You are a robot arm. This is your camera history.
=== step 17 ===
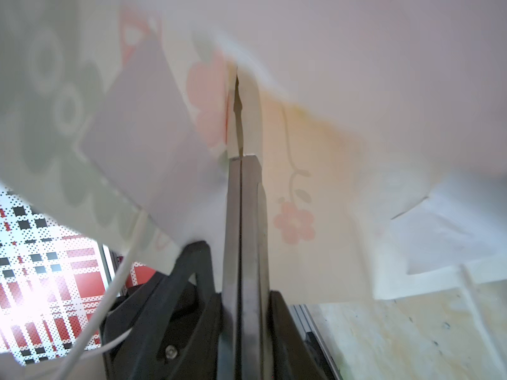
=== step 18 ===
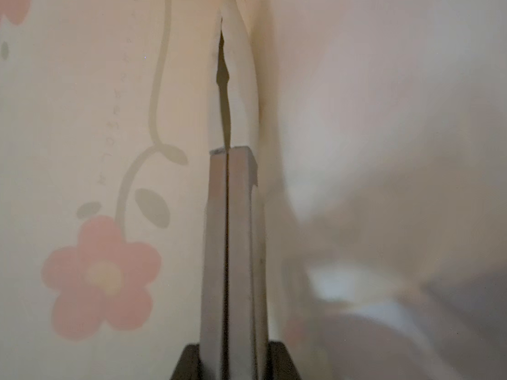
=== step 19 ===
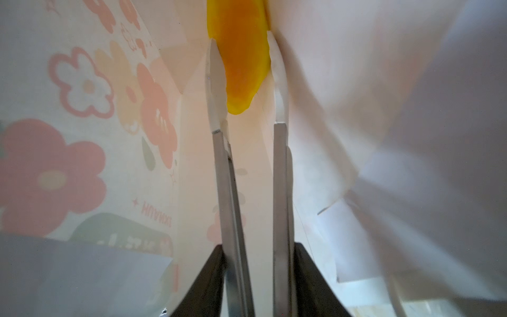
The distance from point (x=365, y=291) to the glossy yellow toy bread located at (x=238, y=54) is 18.0 cm.
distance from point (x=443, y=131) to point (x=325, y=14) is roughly 6.2 cm
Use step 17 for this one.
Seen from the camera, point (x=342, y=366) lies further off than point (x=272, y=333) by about 21.5 cm.
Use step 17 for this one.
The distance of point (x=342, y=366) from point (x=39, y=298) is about 67.9 cm.
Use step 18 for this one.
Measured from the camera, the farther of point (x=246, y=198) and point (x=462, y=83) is point (x=246, y=198).
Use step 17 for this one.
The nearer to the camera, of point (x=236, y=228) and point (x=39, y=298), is point (x=236, y=228).
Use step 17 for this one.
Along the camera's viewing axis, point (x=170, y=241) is 10.7 cm out.
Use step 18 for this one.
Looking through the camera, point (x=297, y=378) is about 7.4 cm away.
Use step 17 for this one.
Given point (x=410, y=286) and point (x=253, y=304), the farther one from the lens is point (x=410, y=286).
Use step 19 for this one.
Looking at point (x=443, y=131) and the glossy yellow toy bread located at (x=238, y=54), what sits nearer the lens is point (x=443, y=131).
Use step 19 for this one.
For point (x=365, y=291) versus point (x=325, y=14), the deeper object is point (x=365, y=291).
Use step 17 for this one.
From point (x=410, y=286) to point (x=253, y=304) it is 15.0 cm.
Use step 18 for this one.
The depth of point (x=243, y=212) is 9.4 cm.
